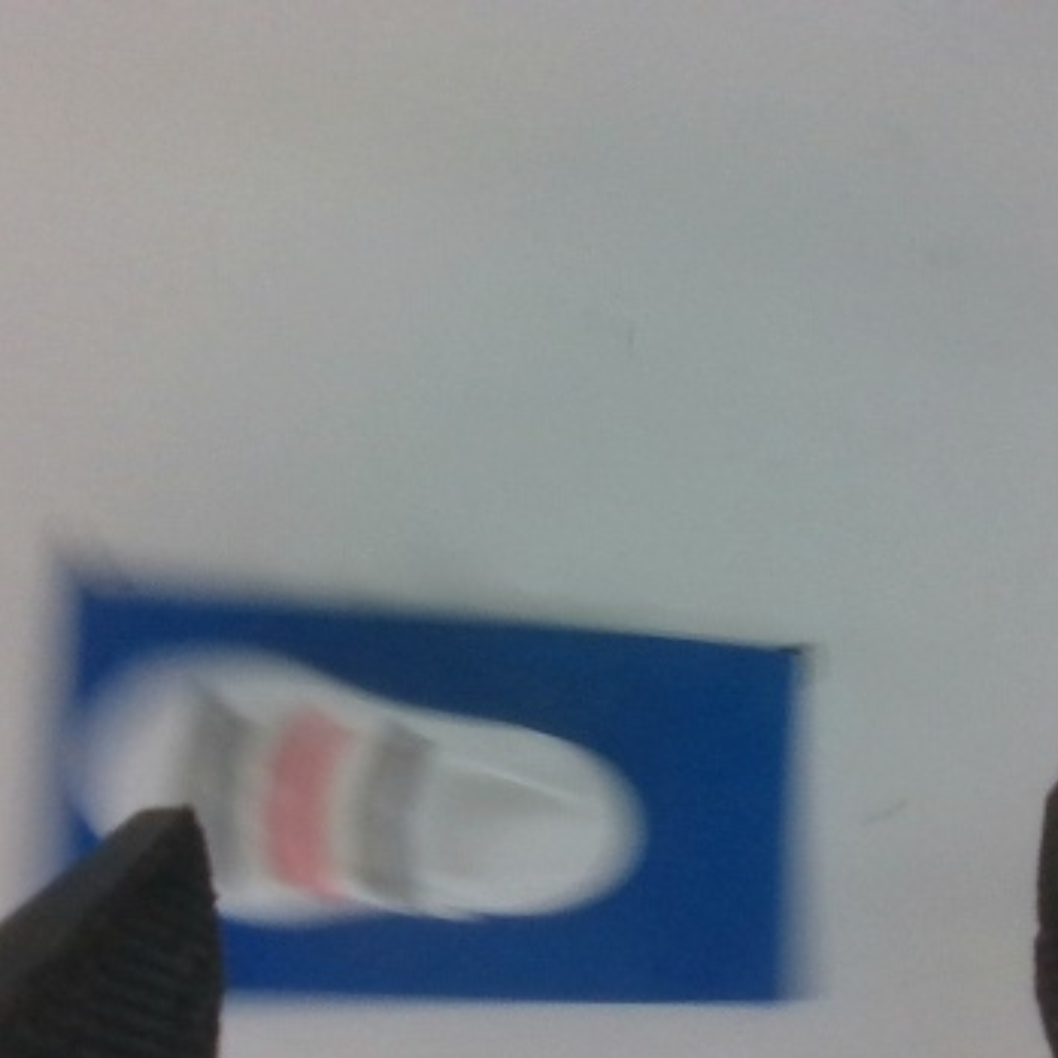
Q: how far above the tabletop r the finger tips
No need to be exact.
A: I'd estimate 26 cm.
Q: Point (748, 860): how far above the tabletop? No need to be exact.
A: It's 0 cm up.
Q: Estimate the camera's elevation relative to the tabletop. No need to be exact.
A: The camera is at 38 cm.
